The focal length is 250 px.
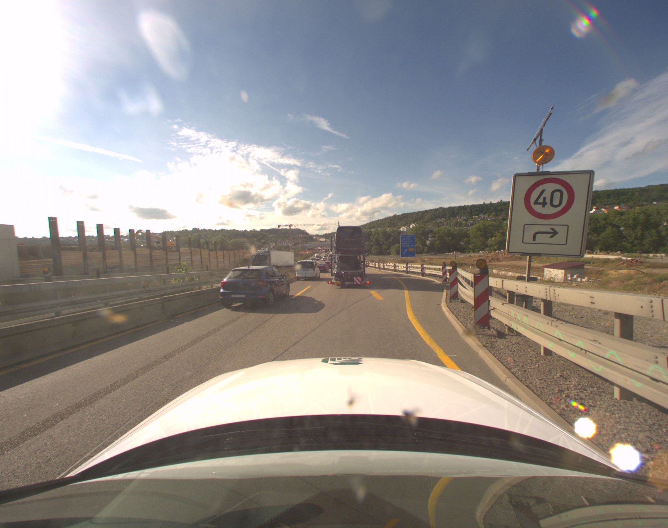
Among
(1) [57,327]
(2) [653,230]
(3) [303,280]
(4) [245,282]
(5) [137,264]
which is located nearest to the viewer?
(2) [653,230]

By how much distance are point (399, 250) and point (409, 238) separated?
6.46 feet

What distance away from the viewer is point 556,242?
4892 millimetres

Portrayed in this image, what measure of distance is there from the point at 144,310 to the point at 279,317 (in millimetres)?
3371

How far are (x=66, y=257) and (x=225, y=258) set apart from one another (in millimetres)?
32593

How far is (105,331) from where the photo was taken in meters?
5.30

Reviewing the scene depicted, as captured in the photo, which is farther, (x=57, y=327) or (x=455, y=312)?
(x=455, y=312)

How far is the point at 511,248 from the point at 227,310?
315 inches

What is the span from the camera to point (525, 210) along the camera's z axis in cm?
502

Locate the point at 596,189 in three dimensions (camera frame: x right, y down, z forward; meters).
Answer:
(4.67, -1.30, 4.53)

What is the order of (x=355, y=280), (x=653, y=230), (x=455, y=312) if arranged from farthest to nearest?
(x=355, y=280) → (x=455, y=312) → (x=653, y=230)

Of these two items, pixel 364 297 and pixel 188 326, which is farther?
pixel 364 297

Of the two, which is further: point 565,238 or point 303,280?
point 303,280

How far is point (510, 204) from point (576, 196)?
1.05m

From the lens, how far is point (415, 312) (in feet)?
24.6

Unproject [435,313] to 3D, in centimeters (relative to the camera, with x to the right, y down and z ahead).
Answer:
(281, 147, 725)

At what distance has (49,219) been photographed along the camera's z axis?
20.9 m

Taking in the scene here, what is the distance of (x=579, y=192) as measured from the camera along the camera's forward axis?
4.72 metres

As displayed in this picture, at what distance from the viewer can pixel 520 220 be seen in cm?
505

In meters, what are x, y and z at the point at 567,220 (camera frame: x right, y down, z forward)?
(4.39, -0.80, 4.80)

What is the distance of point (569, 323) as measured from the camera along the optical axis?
19.4 ft

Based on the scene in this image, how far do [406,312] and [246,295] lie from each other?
16.6 ft

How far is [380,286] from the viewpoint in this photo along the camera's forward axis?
15343mm
